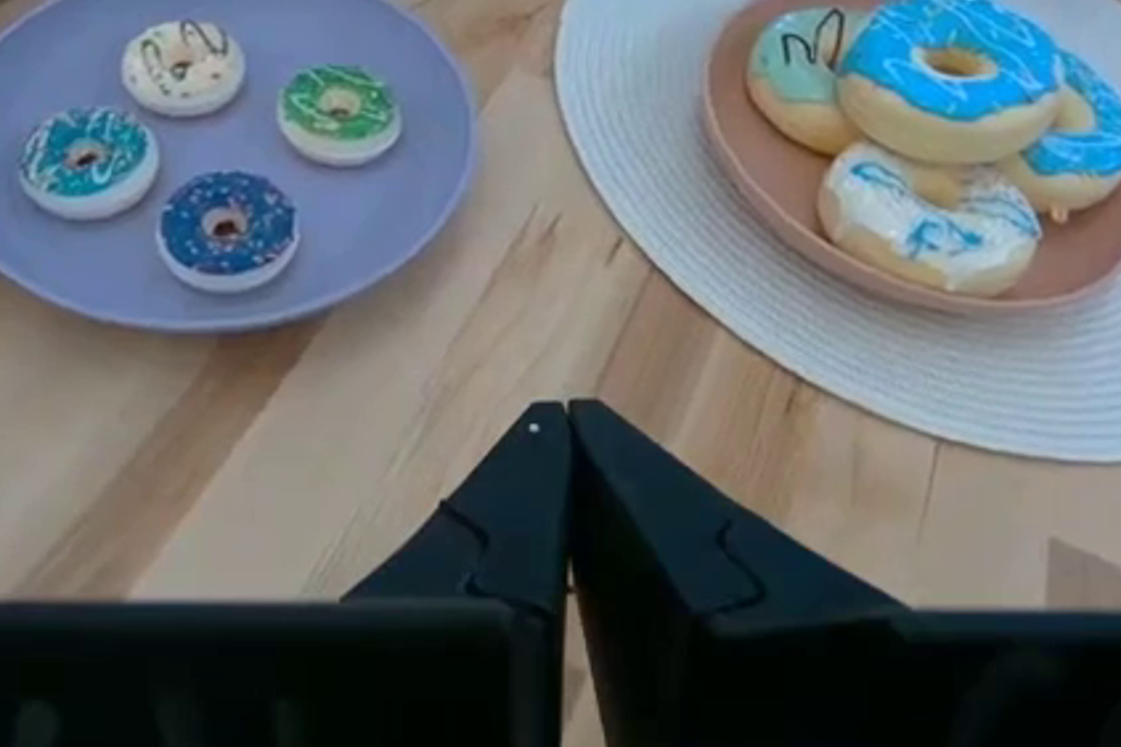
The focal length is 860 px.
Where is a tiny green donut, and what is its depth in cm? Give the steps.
Position in the image: (337, 101)
Endpoints: (282, 104), (393, 104)
Size in the image = 393 - 282 = 111 px
Real size ~ 4.3 cm
Depth = focal length * real size / size in the image = 860 * 4.3 / 111 = 33.3 cm
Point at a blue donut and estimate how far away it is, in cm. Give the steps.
Position in the image: (237, 194)
Endpoints: (160, 223), (295, 223)
Size in the image = 295 - 160 = 135 px
Real size ~ 4.6 cm
Depth = focal length * real size / size in the image = 860 * 4.6 / 135 = 29.3 cm
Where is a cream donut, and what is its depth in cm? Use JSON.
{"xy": [939, 223], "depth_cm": 30.8}
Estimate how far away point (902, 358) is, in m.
0.321
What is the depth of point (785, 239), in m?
0.329
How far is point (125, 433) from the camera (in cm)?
27.2
